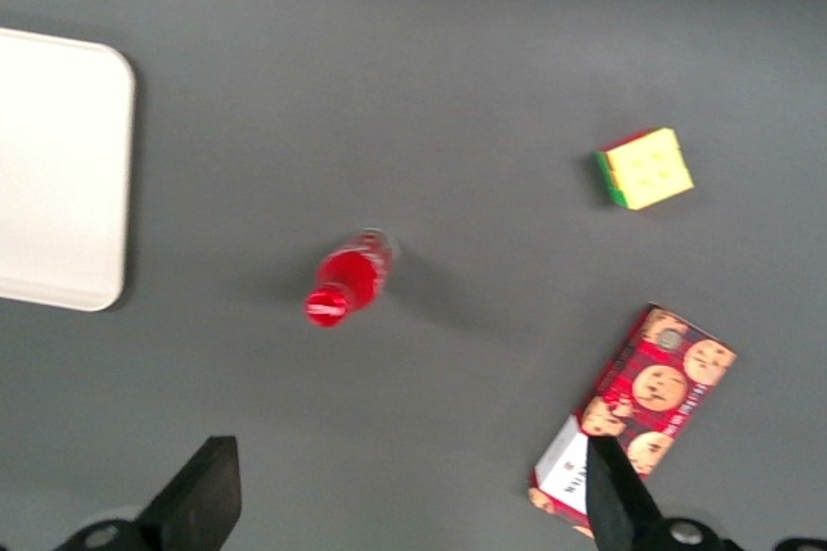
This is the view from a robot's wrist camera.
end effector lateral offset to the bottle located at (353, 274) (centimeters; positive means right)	-6
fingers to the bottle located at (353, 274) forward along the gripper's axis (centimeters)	31
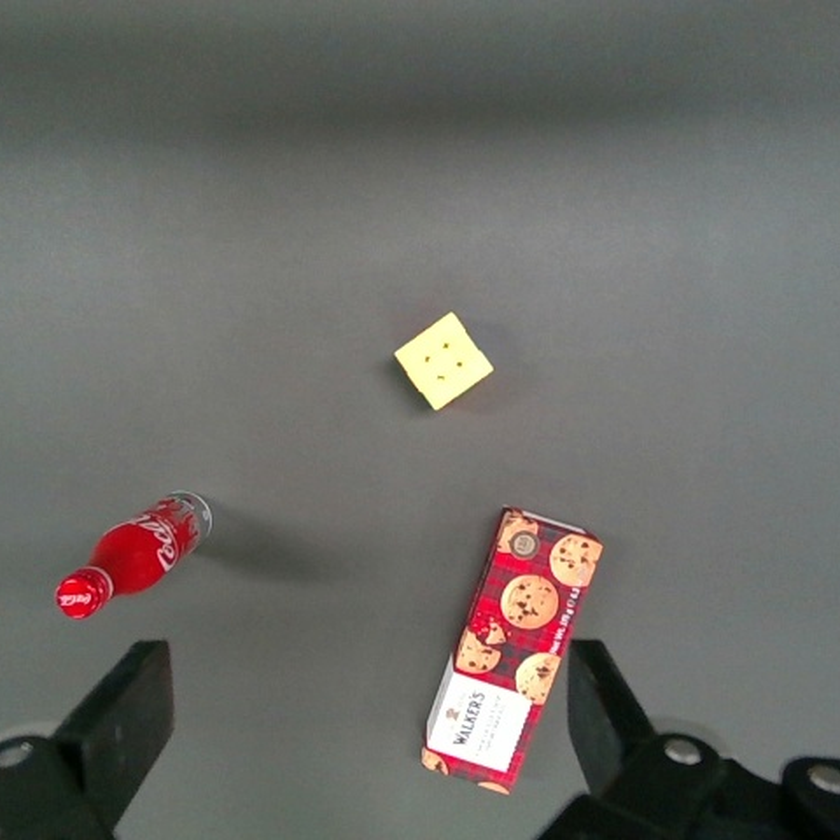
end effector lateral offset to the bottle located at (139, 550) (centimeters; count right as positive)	-18
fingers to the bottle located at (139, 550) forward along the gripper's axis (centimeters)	32
